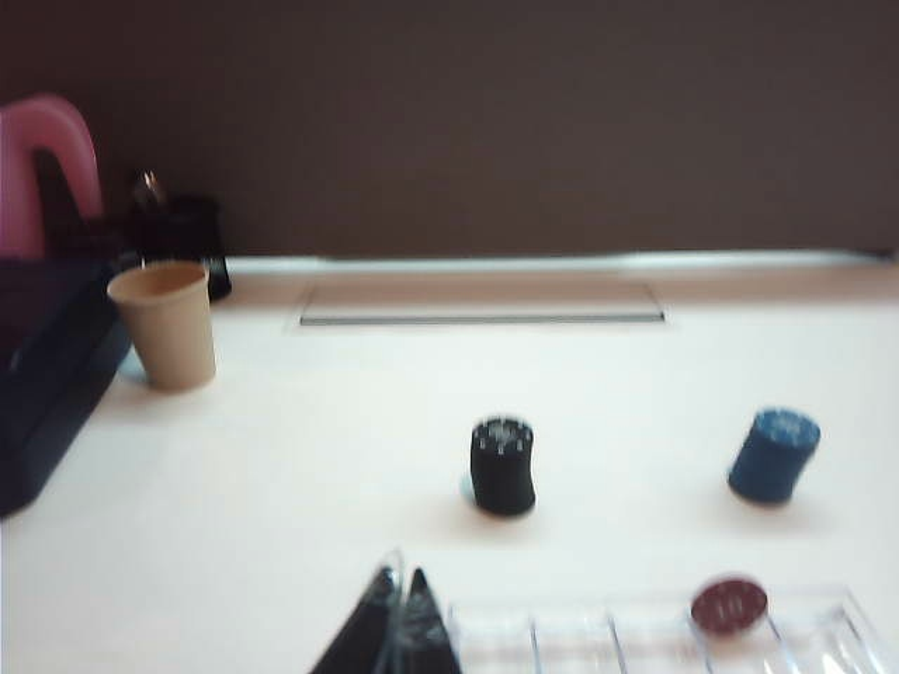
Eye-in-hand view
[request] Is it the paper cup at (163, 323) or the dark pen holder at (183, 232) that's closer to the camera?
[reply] paper cup
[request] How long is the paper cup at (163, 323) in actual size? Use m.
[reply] 0.108
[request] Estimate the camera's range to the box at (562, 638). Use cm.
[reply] 32.6
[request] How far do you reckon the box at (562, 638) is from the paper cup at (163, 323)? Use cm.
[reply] 36.7
